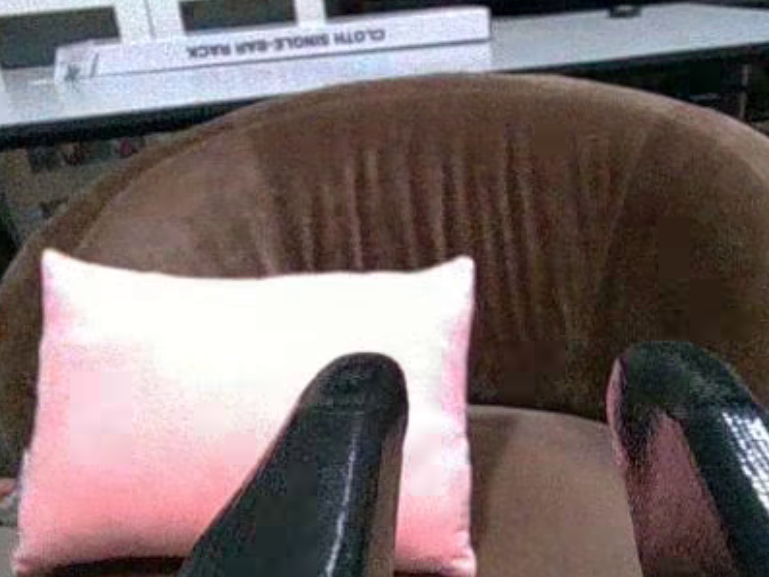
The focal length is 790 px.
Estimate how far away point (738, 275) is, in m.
0.717
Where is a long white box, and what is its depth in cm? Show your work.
Position in the image: (456, 24)
Endpoints: (55, 64), (489, 22)
Apparent size = √((489 - 55)² + (64 - 22)²) = 436 px
Real size ≈ 71.3 cm
Depth = focal length · real size / apparent size = 790 · 71.3 / 436 = 129.2 cm
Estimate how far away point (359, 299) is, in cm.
69.7
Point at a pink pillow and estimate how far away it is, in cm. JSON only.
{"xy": [173, 378], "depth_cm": 65.6}
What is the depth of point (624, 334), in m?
0.835
